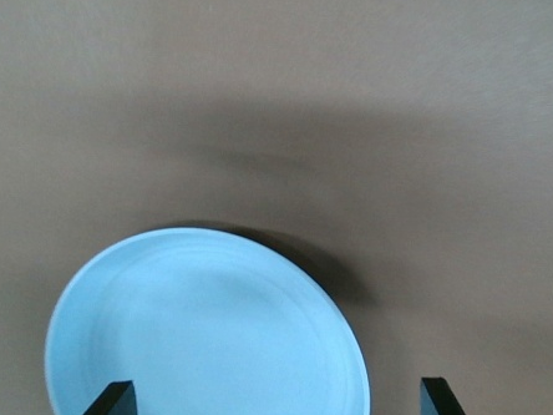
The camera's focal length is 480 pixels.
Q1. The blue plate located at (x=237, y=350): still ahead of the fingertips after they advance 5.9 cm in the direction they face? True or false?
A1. true

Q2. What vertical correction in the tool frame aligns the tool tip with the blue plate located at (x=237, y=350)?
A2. 4.2 cm down

